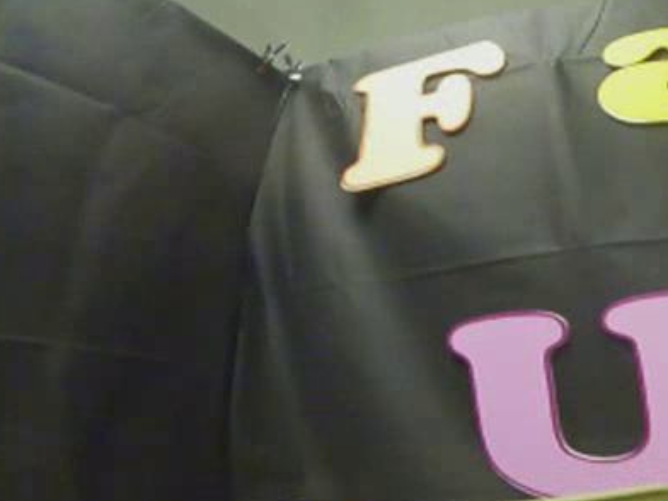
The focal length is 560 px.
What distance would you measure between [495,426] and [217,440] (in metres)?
0.393

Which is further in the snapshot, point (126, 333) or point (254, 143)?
point (254, 143)

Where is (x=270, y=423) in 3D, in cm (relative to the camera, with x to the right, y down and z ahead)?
(-10.5, 27.5, 74.3)

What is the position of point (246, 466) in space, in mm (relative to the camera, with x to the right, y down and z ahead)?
(-148, 342, 724)

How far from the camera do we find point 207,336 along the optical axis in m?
0.746

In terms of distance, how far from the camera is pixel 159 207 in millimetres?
729

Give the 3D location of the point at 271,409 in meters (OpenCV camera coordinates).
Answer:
(-0.101, 0.254, 0.750)

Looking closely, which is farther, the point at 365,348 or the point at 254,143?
the point at 254,143

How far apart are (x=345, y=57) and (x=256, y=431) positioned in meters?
0.793

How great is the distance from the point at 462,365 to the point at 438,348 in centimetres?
4.0

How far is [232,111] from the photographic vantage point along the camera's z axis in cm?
90.8

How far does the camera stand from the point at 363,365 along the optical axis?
0.699 m

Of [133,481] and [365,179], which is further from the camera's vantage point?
[365,179]

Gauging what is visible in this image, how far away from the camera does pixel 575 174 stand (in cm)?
61.1

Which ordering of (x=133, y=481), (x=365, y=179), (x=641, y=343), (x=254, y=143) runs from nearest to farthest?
(x=641, y=343) → (x=133, y=481) → (x=365, y=179) → (x=254, y=143)

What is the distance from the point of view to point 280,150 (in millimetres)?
953

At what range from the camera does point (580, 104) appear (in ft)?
2.157

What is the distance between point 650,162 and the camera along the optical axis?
1.832 feet

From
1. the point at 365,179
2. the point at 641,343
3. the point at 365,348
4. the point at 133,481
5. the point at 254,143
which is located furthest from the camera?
the point at 254,143

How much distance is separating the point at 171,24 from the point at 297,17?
803 millimetres

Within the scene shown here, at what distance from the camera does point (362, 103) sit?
91.7cm

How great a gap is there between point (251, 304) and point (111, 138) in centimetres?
34.5

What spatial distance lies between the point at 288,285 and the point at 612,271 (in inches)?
18.57
